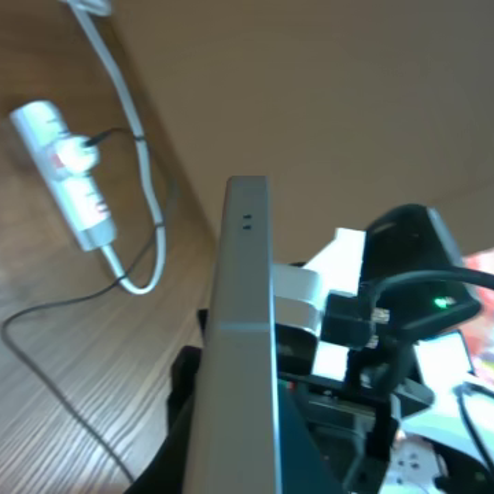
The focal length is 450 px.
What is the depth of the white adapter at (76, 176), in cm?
57.8
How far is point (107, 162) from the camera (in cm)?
71.8
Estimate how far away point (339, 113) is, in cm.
86.9
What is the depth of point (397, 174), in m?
0.89
